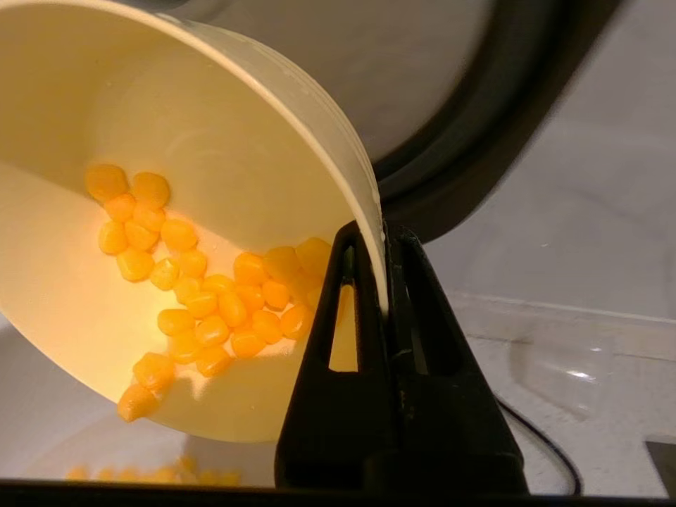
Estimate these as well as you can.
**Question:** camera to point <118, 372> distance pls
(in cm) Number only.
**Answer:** 16.9

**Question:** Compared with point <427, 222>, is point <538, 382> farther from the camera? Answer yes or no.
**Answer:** Yes.

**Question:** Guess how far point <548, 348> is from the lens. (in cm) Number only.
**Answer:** 42.6

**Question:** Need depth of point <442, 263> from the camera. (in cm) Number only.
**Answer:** 42.4

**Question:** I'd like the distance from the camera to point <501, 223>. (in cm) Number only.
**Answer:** 39.1

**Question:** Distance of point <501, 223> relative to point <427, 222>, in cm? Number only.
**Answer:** 20.8

